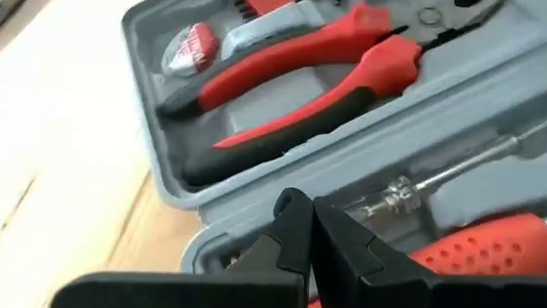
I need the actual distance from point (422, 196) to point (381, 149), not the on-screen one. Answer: 2.2 cm
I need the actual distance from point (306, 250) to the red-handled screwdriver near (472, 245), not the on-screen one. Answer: 6.4 cm
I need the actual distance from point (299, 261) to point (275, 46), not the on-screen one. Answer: 10.5 cm
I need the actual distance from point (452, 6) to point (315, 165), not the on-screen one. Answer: 9.4 cm
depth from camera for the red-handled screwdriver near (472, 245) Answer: 9.8 cm
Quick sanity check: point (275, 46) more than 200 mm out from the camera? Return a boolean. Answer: false
